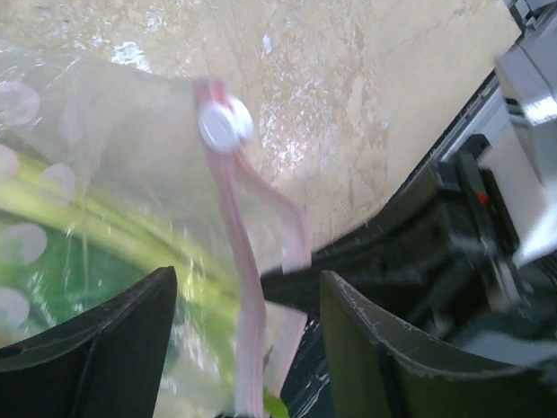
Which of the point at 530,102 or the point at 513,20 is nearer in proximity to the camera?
the point at 530,102

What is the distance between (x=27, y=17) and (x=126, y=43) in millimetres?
72

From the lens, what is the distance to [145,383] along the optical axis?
0.358 feet

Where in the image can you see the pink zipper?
(240, 238)

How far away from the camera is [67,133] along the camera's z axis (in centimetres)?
30.7

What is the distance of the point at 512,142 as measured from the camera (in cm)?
16.6

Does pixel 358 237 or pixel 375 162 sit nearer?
pixel 358 237

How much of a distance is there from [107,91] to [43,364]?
0.985ft

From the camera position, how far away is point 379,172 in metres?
0.421

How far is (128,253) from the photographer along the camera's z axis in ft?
0.952

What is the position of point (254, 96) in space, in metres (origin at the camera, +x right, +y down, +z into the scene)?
(-0.023, -0.104, 0.359)

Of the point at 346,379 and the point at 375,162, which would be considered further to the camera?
the point at 375,162

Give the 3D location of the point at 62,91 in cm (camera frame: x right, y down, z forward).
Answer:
(-17.3, -9.4, 30.2)

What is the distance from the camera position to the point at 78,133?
1.017 ft

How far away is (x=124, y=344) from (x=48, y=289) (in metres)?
0.230

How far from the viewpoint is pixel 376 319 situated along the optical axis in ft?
0.329

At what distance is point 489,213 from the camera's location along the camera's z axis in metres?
0.162

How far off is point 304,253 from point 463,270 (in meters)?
0.081
